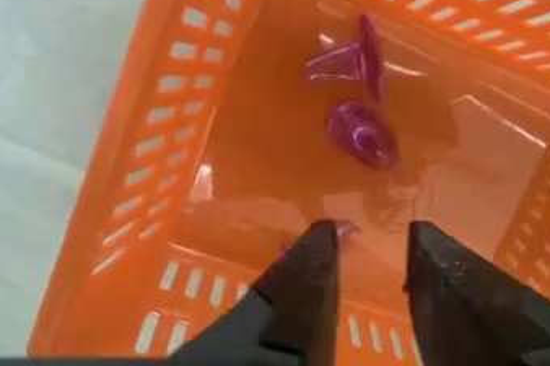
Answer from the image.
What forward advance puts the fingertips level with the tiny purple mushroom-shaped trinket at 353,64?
53 millimeters

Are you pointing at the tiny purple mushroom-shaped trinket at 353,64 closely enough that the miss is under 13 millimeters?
no

